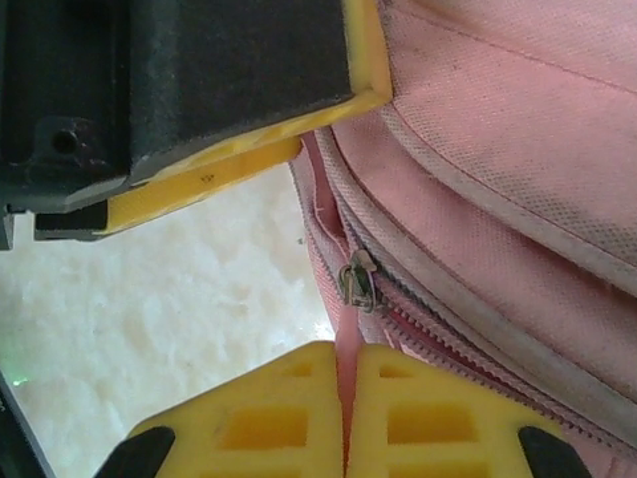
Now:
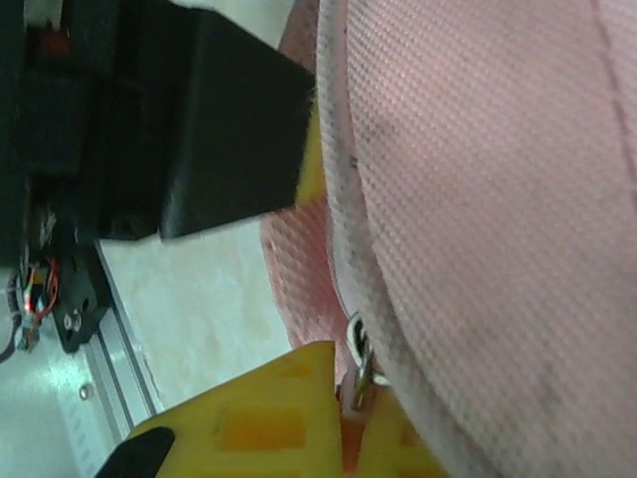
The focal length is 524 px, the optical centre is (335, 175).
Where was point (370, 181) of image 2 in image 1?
moved
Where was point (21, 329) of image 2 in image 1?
out of view
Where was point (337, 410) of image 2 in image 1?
on the gripper
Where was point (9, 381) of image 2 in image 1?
out of view
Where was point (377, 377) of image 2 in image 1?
on the gripper
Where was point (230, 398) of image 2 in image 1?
on the gripper
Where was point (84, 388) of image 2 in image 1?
out of view
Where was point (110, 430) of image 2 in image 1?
out of view
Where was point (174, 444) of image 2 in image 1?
on the gripper
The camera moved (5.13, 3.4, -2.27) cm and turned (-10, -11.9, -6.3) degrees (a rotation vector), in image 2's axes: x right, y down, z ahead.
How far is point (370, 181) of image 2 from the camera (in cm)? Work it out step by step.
Same point in image 1: it moved, so can't triangulate
Depth ≈ 7.3 cm
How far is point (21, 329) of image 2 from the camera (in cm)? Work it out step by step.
Same point in image 1: out of view, so can't triangulate
Depth ≈ 42.2 cm
